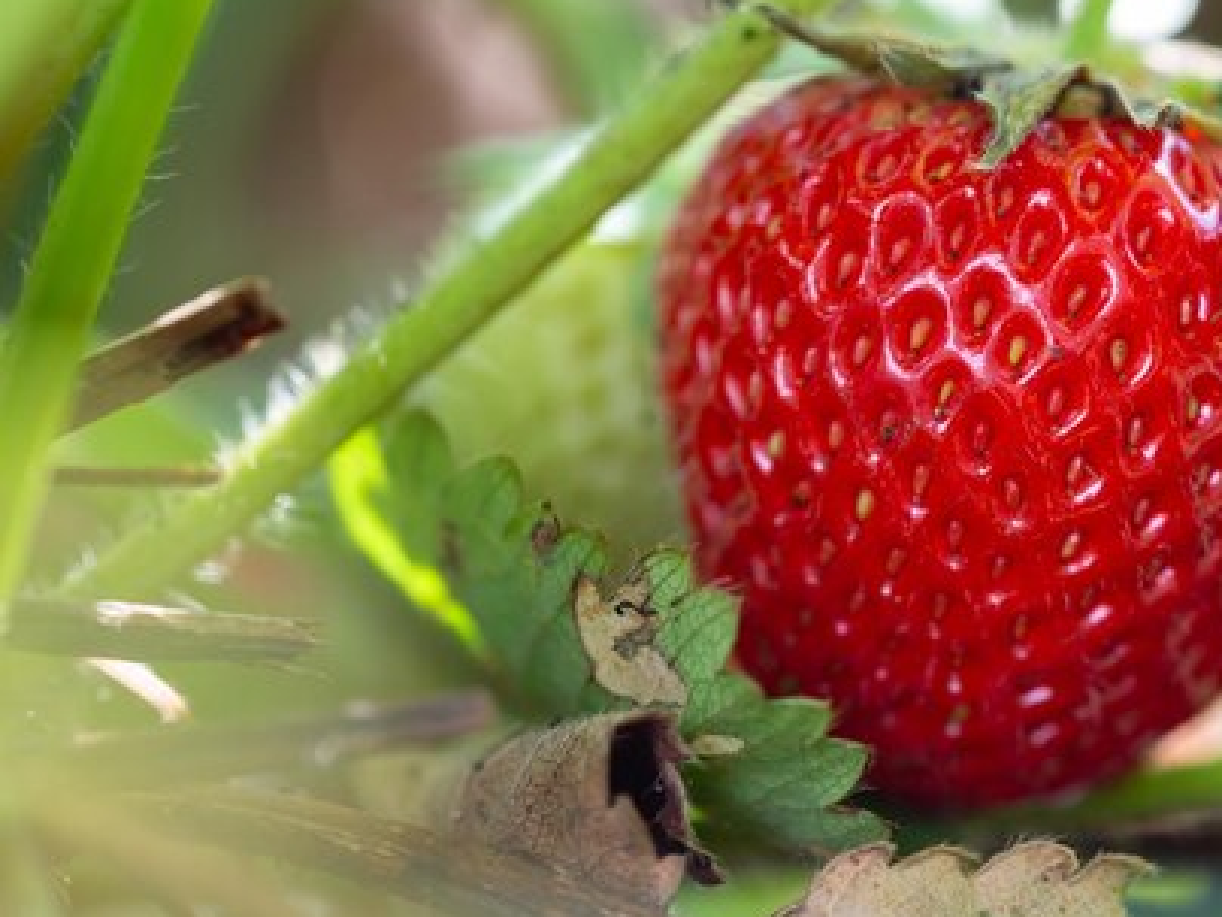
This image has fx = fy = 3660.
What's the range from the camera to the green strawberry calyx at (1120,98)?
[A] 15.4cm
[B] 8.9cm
A
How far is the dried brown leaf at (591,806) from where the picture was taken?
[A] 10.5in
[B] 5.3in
B
